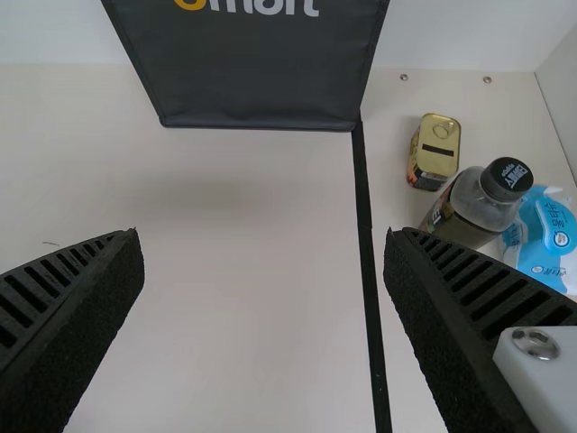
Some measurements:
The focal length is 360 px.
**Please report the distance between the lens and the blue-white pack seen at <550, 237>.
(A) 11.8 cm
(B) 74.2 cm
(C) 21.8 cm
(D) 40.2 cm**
D

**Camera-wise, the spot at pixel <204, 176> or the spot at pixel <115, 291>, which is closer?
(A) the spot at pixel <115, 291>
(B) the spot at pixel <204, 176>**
A

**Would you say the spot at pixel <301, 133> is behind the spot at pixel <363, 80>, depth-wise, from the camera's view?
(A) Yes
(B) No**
A

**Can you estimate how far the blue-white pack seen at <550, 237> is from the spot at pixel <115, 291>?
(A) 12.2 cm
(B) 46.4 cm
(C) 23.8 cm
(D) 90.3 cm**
B

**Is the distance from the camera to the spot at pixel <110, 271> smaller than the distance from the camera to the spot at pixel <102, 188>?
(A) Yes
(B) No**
A

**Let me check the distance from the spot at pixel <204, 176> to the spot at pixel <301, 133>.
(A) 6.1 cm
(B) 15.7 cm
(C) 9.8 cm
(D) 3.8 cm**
B

